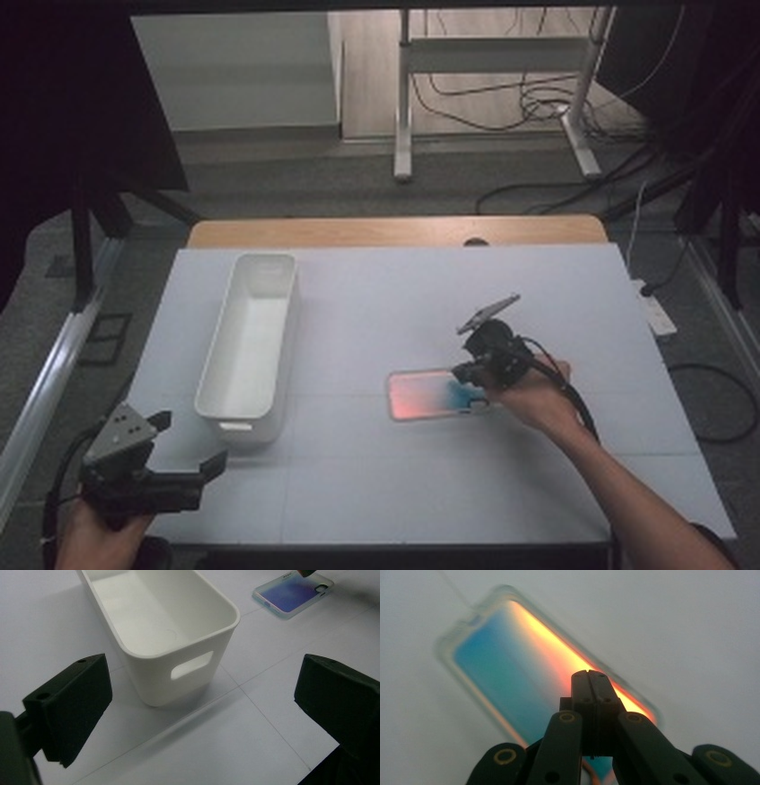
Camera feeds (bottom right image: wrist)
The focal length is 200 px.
Pixel 680,702 appears at a camera distance of 12 cm.
Pixel 407,771 lies at a distance from the case near 510,659 of about 10 cm.
From the viewpoint of this photo, the case near 510,659 is 14 cm away.
In the real scene, pixel 484,581 and pixel 463,638 are separated by 5 cm, point to point.
Measured from the camera, pixel 484,581 is 16 cm away.
